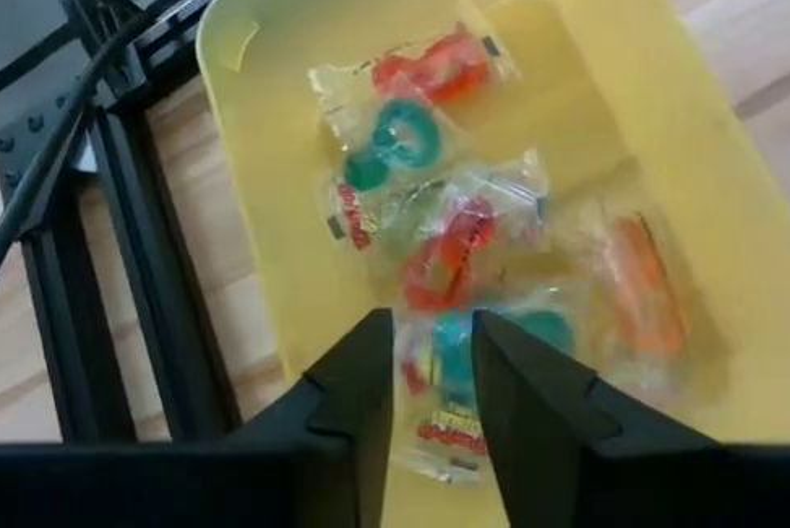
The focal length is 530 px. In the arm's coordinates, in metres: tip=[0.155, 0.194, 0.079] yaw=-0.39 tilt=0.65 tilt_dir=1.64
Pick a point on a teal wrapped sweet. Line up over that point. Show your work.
Teal wrapped sweet: at (455, 348)
Going straight down, the gripper lands at: (490, 343)
Offset right in the image ≈ -0.009 m
Offset up in the image ≈ -0.002 m
Image right, in the arm's axes = (cos(yaw), sin(yaw)) = (cos(-0.39), sin(-0.39)) = (0.925, -0.380)
Image up, in the arm's axes = (-sin(yaw), cos(yaw)) = (0.380, 0.925)
Move = offset right × image right + offset up × image up = -0.009 × (0.925, -0.380) + (-0.002) × (0.380, 0.925) = (-0.009, 0.002) m
Target = tip + move = (0.155, 0.194) + (-0.009, 0.002) = (0.146, 0.196) m
Distance to move = √((-0.009)² + 0.002²) = 0.009 m
Lined up to begin with (within 0.02 m)? 0.009 < 0.02, so yes
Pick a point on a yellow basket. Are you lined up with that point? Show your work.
Yellow basket: at (706, 187)
Going straight down, the gripper lands at: (490, 343)
Offset right in the image ≈ 0.074 m
Offset up in the image ≈ 0.050 m
Image right, in the arm's axes = (cos(yaw), sin(yaw)) = (cos(-0.39), sin(-0.39)) = (0.925, -0.380)
Image up, in the arm's axes = (-sin(yaw), cos(yaw)) = (0.380, 0.925)
Move = offset right × image right + offset up × image up = 0.074 × (0.925, -0.380) + 0.050 × (0.380, 0.925) = (0.087, 0.018) m
Target = tip + move = (0.155, 0.194) + (0.087, 0.018) = (0.242, 0.212) m
Distance to move = √(0.087² + 0.018²) = 0.089 m
Lined up (within 0.02 m)? 0.089 ≥ 0.02, so no
